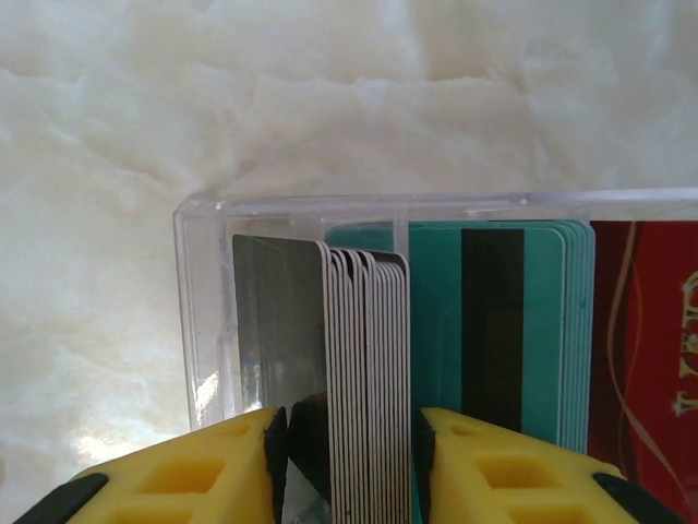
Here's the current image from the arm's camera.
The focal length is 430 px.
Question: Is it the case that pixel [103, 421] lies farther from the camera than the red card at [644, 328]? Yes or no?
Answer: yes

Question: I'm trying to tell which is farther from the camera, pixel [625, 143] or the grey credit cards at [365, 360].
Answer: Pixel [625, 143] is the more distant one.

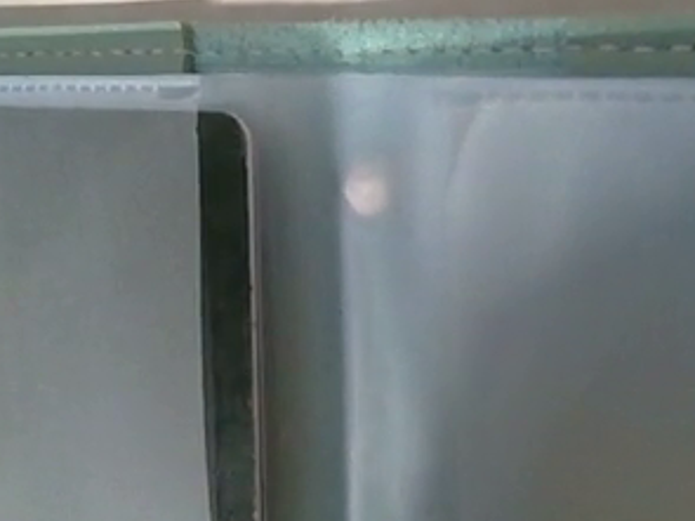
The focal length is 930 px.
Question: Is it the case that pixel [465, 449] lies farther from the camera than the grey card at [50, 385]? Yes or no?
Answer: no

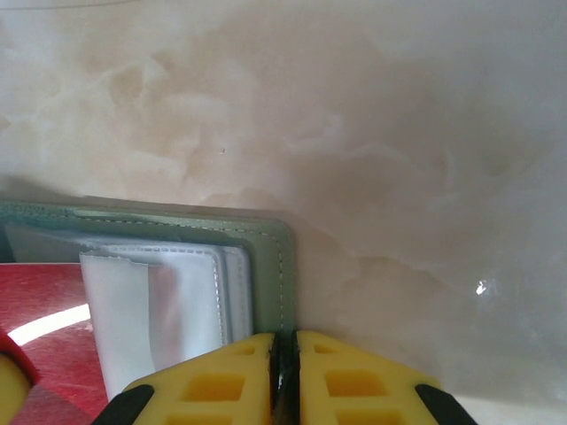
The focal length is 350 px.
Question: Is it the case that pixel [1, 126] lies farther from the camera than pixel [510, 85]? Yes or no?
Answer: yes

